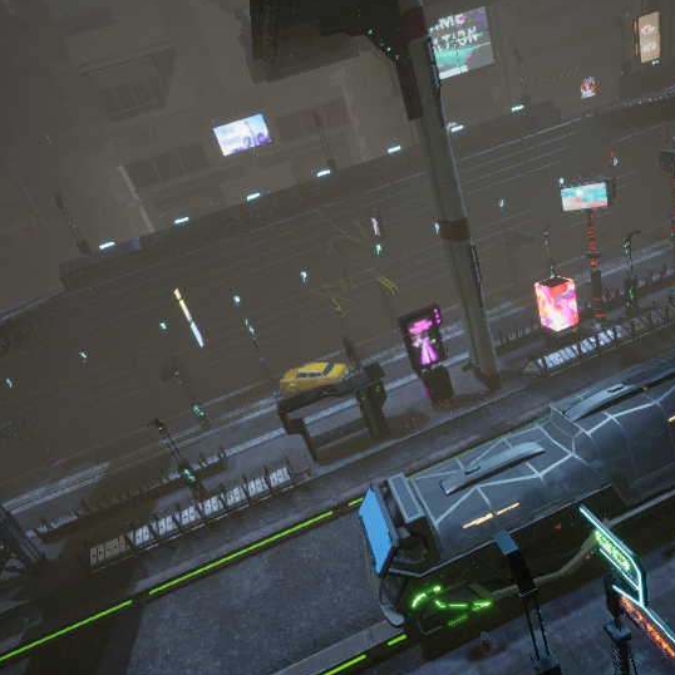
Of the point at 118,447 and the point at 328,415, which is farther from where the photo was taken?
the point at 118,447

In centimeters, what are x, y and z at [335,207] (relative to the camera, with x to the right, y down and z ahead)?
(-10, -1033, 3135)

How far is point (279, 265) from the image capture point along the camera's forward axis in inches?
1264

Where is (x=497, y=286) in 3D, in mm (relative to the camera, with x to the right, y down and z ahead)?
(15015, -4806, 36550)

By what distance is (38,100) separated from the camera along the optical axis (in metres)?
40.1

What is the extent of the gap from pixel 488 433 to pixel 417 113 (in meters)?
16.2

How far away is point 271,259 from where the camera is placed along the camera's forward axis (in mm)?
31836

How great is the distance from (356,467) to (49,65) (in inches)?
1896

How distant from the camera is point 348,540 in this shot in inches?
744

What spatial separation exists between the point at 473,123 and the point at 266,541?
141ft

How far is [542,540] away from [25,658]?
74.9 ft

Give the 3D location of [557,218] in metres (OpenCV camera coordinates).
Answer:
(20.10, -10.84, 34.97)

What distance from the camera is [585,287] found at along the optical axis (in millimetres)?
30555

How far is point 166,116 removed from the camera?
39.8 m

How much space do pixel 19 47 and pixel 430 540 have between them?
54.7 m

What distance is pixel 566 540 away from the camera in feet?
40.3

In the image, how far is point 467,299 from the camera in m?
21.2

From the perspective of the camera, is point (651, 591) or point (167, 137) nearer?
point (651, 591)

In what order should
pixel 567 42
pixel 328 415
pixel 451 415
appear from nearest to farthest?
pixel 451 415 < pixel 328 415 < pixel 567 42

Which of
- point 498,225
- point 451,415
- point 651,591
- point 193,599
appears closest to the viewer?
point 651,591

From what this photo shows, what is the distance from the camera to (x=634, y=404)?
1331 cm

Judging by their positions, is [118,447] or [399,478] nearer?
[399,478]

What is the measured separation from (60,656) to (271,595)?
970 cm
